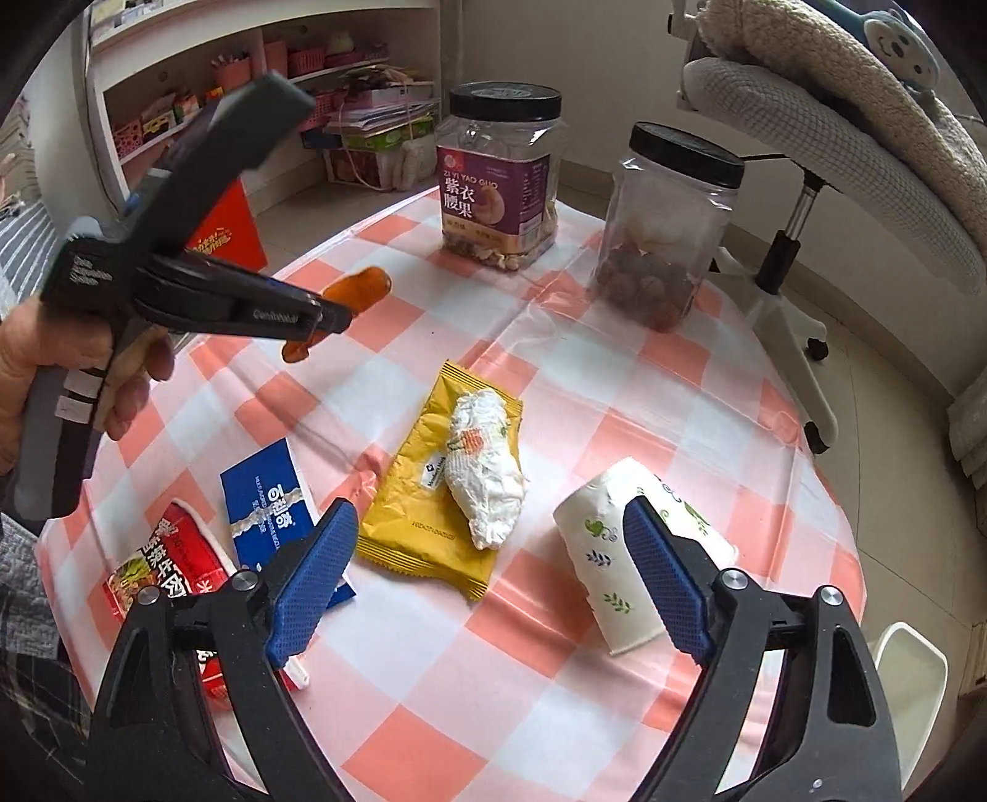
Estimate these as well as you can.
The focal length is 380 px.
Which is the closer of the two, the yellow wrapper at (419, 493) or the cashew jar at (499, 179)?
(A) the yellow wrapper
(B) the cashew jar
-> A
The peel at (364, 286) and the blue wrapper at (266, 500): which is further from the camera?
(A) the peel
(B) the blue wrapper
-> A
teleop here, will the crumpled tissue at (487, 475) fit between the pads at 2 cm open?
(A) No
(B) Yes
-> A
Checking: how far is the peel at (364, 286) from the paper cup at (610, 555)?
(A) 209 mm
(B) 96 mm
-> A
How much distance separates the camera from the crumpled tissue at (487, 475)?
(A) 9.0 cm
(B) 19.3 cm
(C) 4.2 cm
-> B
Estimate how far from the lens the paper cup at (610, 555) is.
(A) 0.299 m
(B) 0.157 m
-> B
